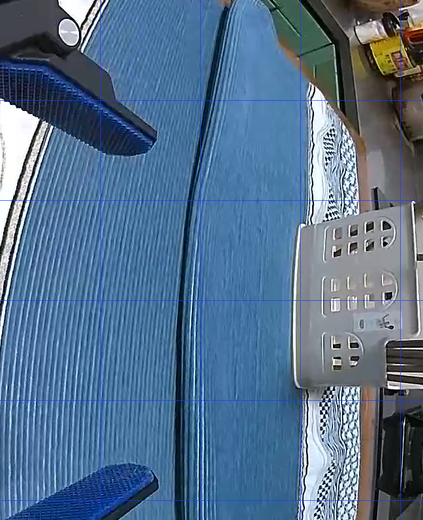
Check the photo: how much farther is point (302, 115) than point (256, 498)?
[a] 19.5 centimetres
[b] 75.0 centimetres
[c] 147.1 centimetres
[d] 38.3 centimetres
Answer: [a]
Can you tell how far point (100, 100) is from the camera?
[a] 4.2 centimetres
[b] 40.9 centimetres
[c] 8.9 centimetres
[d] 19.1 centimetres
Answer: [c]
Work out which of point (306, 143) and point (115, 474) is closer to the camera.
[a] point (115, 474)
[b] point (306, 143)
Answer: [a]
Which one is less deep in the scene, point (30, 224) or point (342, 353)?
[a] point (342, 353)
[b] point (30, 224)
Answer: [b]
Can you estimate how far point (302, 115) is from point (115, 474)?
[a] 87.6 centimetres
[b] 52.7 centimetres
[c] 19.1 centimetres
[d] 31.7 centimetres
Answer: [b]
